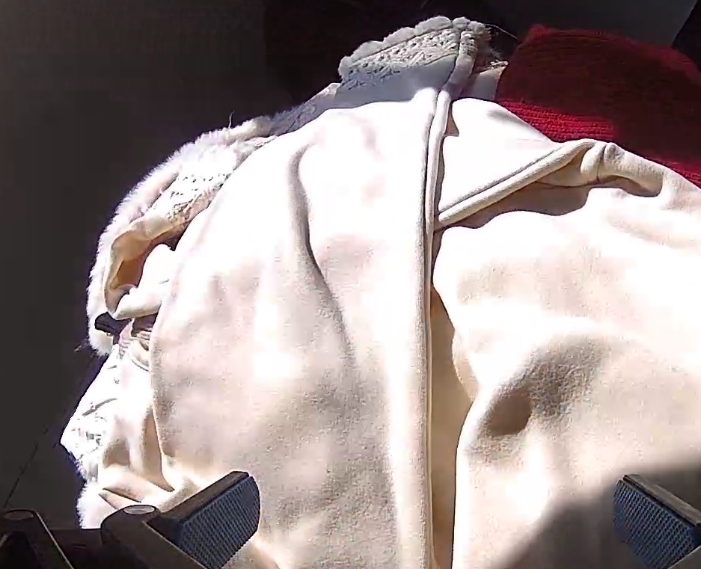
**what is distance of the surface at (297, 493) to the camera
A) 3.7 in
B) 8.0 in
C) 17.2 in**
B

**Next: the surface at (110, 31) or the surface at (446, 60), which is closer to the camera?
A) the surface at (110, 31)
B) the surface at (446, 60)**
B

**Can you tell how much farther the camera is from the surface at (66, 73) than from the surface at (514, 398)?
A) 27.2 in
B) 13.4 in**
A

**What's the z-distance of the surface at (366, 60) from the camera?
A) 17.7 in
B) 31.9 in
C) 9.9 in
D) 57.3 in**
A

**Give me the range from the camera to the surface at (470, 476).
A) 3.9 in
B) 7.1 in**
B

